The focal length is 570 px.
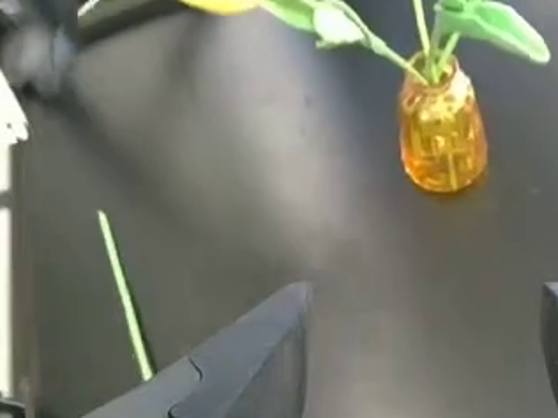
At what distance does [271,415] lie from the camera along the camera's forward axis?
0.077 m

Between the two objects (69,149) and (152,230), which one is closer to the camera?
(152,230)

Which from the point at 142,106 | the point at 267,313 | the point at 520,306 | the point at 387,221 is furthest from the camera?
the point at 142,106

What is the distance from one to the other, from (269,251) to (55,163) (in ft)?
0.856

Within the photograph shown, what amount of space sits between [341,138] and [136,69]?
26.0 cm

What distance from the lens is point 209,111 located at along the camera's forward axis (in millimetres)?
578

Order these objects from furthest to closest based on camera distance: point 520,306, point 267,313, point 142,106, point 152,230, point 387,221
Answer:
1. point 142,106
2. point 152,230
3. point 387,221
4. point 520,306
5. point 267,313

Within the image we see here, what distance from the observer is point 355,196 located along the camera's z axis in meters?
0.471

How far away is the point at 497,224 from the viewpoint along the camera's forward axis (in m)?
0.414

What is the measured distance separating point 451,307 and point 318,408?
0.380ft

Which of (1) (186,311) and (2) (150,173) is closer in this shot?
(1) (186,311)

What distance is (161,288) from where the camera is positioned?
491 mm

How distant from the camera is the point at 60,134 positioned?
63.0 cm

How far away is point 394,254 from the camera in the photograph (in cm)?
43.2

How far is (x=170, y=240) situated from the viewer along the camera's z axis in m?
0.513

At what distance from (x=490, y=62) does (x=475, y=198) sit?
14.4 cm

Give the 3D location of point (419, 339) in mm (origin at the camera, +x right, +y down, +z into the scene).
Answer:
(99, 92, 393)

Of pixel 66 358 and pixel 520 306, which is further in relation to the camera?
pixel 66 358

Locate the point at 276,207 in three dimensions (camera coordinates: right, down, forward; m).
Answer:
(0.000, -0.002, 0.494)

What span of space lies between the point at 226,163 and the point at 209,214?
53 mm

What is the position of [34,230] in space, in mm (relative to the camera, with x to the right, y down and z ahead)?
(-219, 20, 572)

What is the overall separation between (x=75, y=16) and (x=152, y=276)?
21.1cm

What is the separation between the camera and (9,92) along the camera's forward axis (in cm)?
64.2
